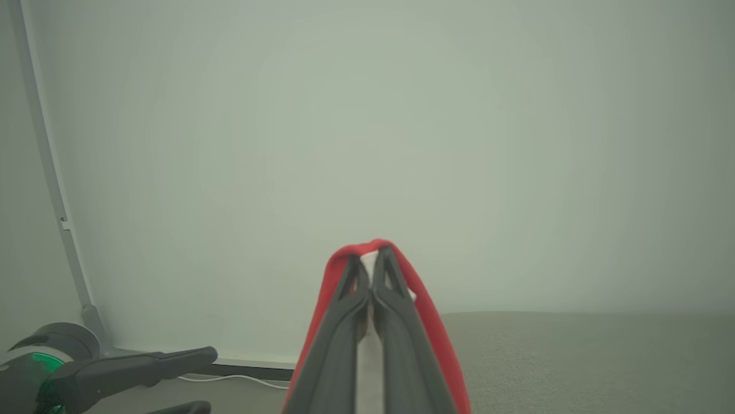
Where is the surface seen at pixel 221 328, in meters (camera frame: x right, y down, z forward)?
(-0.426, 0.296, 0.834)

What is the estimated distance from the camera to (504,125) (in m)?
0.608

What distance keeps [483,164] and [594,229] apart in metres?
0.304

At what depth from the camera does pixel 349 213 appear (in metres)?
0.708

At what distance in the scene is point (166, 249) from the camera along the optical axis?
786 mm

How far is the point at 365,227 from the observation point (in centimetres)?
71.3

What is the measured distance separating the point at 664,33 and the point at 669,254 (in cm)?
48.3

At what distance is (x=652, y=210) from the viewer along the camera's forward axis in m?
0.617

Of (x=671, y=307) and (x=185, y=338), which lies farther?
(x=185, y=338)

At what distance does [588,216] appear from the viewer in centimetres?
64.0

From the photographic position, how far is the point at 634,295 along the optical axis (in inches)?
26.93

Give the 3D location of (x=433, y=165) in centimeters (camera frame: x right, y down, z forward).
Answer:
(15.5, -14.5, 65.5)

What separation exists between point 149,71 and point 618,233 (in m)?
1.176

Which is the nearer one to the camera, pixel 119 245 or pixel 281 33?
pixel 281 33

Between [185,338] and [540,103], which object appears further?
[185,338]

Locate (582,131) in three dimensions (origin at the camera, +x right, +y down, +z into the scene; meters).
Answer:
(0.459, -0.204, 0.590)

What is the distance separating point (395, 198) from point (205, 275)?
570 millimetres

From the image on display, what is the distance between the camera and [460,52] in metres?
0.588

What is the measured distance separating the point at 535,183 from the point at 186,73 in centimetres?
85.1

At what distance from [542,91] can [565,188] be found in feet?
0.706

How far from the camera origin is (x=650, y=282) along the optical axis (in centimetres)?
67.0
